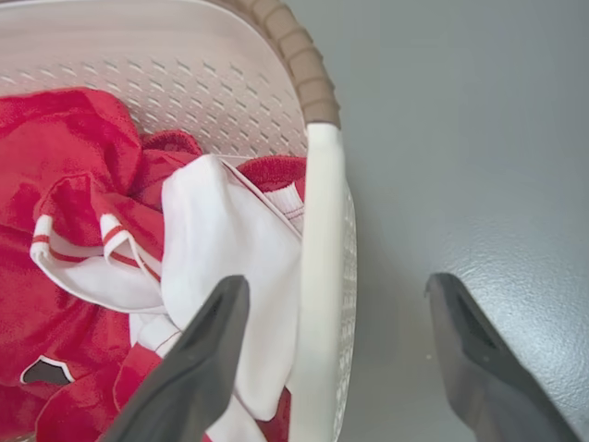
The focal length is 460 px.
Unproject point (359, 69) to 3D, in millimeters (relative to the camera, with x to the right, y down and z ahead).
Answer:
(39, -89, 272)

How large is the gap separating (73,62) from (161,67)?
0.041 meters

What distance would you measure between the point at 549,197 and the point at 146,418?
0.236 m

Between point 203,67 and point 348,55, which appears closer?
point 203,67

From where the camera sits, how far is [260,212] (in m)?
0.214

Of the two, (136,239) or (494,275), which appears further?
(494,275)

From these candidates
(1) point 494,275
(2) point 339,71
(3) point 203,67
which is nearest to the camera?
(3) point 203,67

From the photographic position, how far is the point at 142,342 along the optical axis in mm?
206

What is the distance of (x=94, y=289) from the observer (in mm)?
191

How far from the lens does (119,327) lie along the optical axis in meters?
0.230

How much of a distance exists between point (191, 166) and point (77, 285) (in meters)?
0.067

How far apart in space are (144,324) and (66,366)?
0.062m

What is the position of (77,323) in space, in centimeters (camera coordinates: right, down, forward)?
(-11.6, 5.5, 24.4)

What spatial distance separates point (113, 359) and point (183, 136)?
12.2 cm

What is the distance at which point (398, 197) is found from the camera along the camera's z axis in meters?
0.255

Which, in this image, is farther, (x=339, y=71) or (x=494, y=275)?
(x=339, y=71)

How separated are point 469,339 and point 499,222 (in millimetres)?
178

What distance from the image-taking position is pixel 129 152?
222 mm

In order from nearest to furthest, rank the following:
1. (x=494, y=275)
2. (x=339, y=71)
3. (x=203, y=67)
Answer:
(x=203, y=67) → (x=494, y=275) → (x=339, y=71)

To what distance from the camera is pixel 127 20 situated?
170mm

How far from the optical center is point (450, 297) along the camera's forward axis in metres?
0.093

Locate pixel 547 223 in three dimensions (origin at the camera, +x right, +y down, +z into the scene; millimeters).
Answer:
(136, 1, 234)

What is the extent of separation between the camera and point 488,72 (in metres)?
0.255
